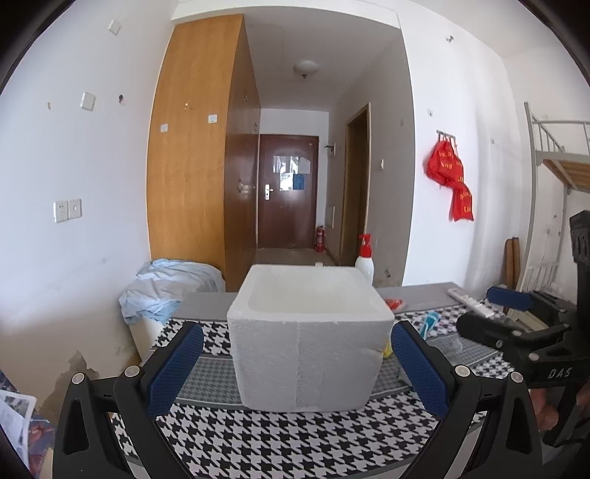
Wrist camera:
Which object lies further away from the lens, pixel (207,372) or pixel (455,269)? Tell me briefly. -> That's pixel (455,269).
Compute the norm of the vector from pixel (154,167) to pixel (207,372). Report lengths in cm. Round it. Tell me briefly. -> approx 148 centimeters
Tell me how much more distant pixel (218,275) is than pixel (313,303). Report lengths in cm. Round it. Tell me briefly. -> Around 105 centimeters, I think.
